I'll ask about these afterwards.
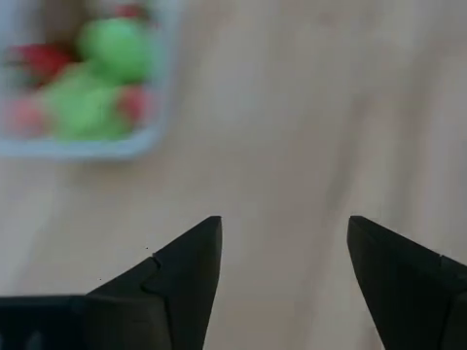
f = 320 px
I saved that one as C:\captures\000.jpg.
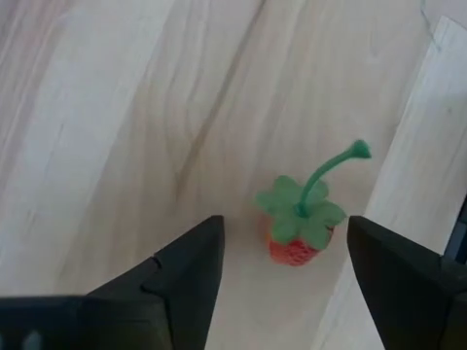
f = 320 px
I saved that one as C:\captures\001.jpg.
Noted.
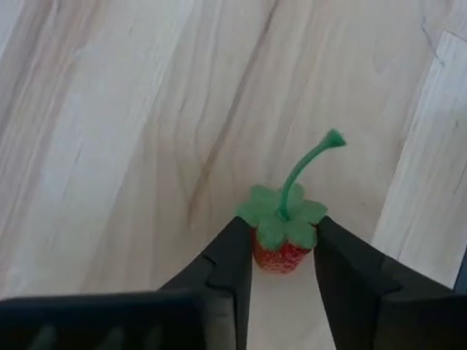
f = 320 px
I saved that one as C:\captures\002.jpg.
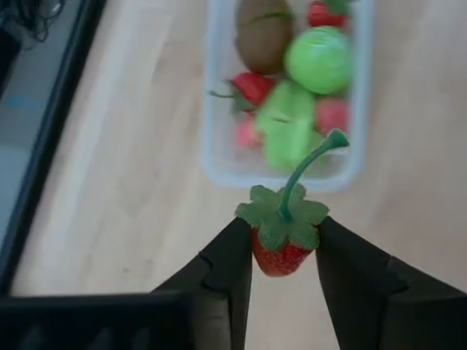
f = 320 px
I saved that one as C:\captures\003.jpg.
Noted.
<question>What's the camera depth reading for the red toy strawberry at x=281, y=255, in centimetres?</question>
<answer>9.7 centimetres.</answer>
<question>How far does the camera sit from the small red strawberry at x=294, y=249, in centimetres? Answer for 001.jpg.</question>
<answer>10.0 centimetres.</answer>
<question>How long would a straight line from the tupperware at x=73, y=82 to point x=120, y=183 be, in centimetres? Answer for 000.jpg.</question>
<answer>7.7 centimetres.</answer>
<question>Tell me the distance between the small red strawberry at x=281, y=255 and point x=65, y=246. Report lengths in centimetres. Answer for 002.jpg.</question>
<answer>6.9 centimetres.</answer>
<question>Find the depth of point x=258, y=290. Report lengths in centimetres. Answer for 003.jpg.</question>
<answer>27.4 centimetres.</answer>
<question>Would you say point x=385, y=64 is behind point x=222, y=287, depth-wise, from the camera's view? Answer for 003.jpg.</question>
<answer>Yes.</answer>
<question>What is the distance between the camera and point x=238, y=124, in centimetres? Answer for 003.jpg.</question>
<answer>26.3 centimetres.</answer>
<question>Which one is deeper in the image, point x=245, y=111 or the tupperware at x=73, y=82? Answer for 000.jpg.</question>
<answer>Point x=245, y=111.</answer>
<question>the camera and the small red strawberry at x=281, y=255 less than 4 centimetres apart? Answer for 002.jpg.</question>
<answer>No.</answer>
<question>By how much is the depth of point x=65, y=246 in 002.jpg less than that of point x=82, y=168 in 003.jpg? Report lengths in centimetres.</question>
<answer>29.3 centimetres.</answer>
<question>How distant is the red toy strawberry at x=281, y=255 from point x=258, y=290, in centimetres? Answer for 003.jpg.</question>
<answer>19.3 centimetres.</answer>
